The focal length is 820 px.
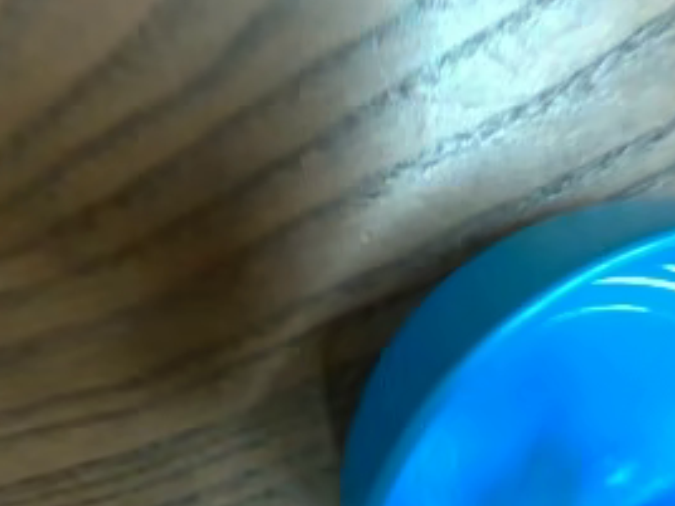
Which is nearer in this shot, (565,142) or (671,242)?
(671,242)

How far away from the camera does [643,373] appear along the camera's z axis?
123 millimetres

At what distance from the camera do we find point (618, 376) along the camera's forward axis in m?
0.123

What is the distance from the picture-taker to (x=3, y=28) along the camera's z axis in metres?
0.115

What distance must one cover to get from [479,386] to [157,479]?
0.168ft

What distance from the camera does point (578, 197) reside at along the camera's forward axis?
0.398 feet

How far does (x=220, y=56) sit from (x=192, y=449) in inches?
2.33

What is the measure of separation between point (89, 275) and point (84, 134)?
0.021 metres

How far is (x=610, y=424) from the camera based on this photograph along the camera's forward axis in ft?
0.408

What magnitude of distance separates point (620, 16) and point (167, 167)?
0.224 ft

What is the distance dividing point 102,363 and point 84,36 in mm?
48

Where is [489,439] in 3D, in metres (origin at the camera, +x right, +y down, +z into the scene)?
(0.022, 0.028, 0.124)

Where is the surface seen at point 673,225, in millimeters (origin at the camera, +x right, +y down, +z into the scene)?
(30, -3, 75)

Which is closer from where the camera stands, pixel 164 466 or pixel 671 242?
pixel 671 242

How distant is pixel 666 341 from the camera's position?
0.122 meters

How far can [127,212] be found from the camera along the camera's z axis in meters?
0.119

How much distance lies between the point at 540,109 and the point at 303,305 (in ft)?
0.147

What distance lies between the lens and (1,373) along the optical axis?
0.122m

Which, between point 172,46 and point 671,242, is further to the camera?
point 172,46

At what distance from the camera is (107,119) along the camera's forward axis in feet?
0.385

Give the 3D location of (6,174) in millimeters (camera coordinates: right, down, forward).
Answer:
(-49, -11, 118)
